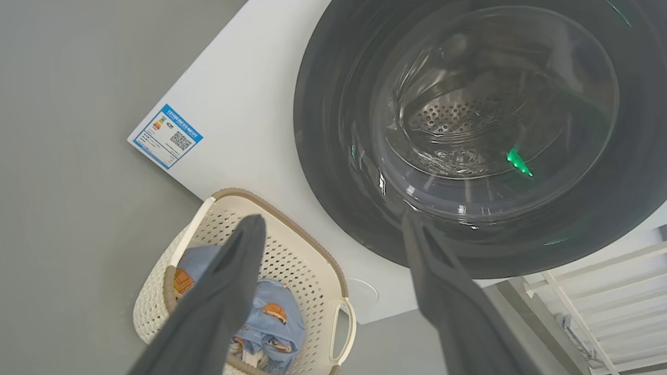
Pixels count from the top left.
How far from the surface at (497, 59) is the surface at (616, 216)? Tell me briefly.
It's about 26.0 centimetres.
How far would I have to move to get from the surface at (405, 90) to the surface at (666, 165) in a straight line? Tell me briefly.
Straight line: 31.9 centimetres.
I want to know how far the surface at (37, 267) is from the surface at (332, 3). Tell me briefly.
The distance is about 44.7 centimetres.
From where the camera is, is the surface at (332, 3) the more distant one compared to the surface at (315, 217)? (Y/N)
N.
Depth estimate for the surface at (37, 267), please. Tell me briefly.
It's about 41.3 centimetres away.
is the surface at (497, 59) closer than 60 centimetres to the camera
(Y/N)
Y.
From the camera, how far is the surface at (616, 216)? Tell me briefly.
Close to 45.0 centimetres.
